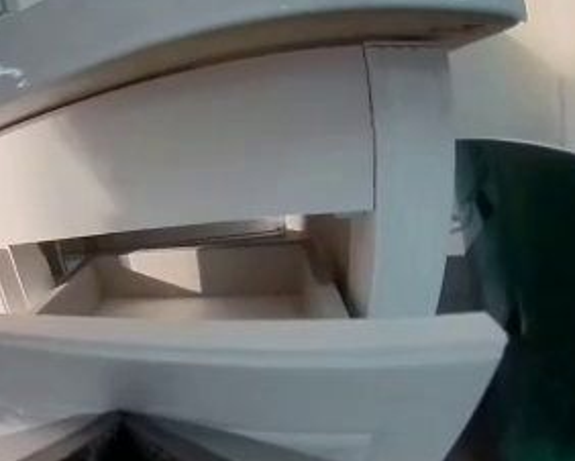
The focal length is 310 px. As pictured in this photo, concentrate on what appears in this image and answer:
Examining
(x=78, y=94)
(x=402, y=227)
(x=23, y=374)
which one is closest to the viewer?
(x=23, y=374)

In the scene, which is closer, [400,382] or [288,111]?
[400,382]

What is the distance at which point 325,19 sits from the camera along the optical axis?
13.6cm

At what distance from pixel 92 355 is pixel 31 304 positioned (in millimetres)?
204

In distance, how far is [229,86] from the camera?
0.165 meters

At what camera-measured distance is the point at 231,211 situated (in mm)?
187

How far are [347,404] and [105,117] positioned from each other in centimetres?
18.7

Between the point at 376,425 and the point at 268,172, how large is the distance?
0.439 ft

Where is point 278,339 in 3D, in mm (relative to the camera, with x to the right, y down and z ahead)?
(-1, 33, 95)

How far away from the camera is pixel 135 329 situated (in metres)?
0.090

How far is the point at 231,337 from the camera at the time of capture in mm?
94

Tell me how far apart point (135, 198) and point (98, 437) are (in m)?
0.144

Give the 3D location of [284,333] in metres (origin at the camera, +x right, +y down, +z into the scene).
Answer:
(0.000, 0.032, 0.098)

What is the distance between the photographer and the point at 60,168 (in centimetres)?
16.3

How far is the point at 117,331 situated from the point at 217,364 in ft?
0.117

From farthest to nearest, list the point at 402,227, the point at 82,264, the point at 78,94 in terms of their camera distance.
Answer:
the point at 82,264
the point at 402,227
the point at 78,94

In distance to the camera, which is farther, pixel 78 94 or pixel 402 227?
pixel 402 227

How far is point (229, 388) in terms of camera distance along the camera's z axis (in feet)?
0.295

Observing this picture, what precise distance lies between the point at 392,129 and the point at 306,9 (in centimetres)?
7.9

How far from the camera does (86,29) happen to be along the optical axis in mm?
114

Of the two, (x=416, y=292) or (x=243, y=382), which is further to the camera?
(x=416, y=292)

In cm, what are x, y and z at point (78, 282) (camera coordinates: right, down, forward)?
(-20.5, 5.1, 25.8)

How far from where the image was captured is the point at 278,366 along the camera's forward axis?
0.089 meters
